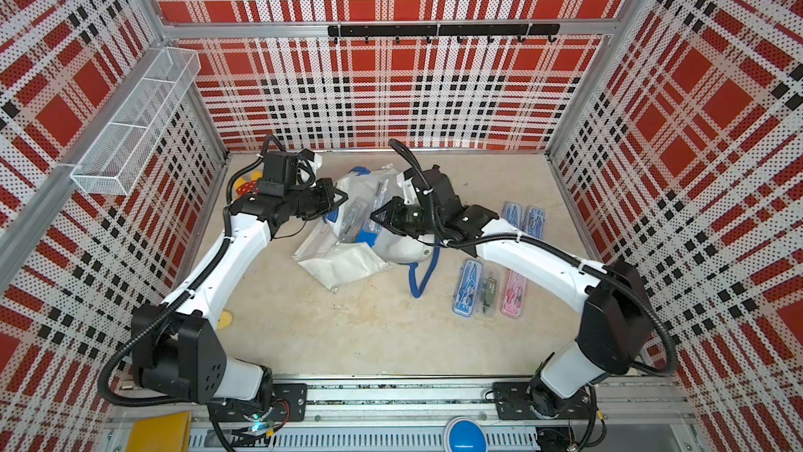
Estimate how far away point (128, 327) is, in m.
0.80
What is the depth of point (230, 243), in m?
0.51
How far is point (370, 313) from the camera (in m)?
0.88
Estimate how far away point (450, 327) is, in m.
0.86
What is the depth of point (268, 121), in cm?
119.0
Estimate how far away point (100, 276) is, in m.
0.72
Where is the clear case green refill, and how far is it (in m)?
(486, 298), 0.882 m
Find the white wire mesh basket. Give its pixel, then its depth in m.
(114, 165), 0.694 m
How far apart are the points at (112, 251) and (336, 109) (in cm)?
71.4
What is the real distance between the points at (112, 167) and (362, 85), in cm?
68.2
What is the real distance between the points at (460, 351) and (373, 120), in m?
0.75
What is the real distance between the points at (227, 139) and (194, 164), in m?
0.16
